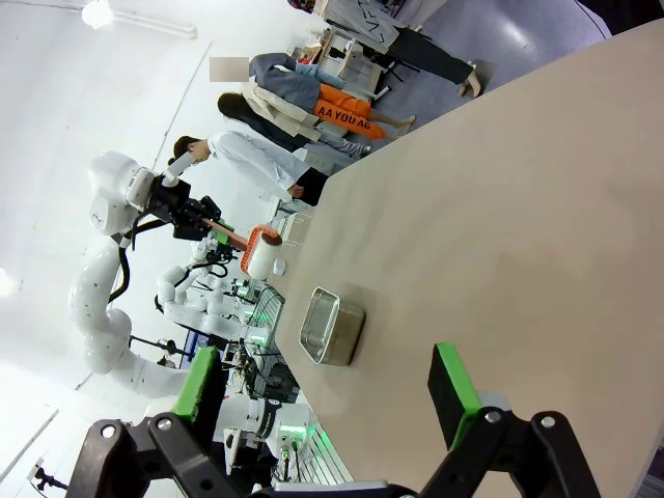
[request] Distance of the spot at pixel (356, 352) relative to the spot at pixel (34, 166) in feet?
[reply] around 15.0 feet
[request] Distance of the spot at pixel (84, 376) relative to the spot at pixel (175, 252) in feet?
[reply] around 6.6 feet
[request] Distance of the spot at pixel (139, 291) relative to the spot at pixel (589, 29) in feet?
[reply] around 15.2 feet
